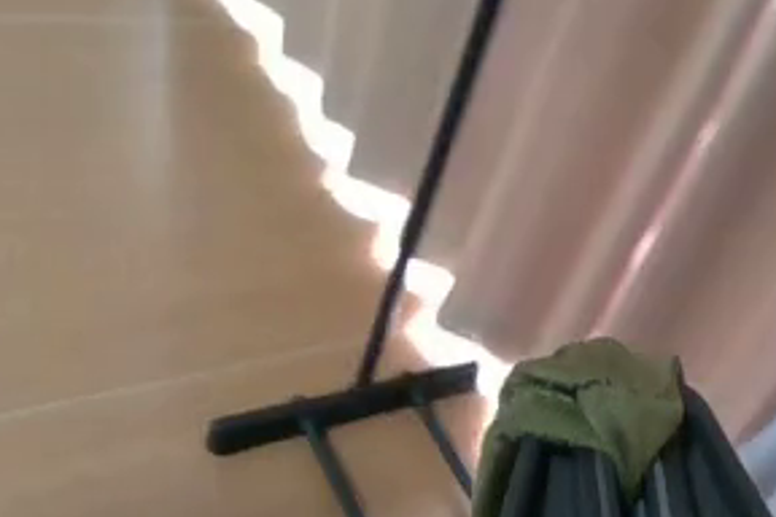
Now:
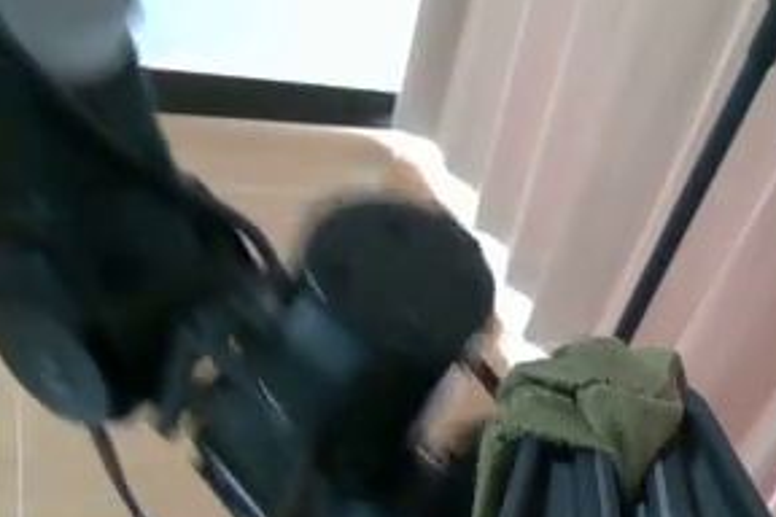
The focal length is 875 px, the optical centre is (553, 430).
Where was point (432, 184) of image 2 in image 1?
[229, 7]
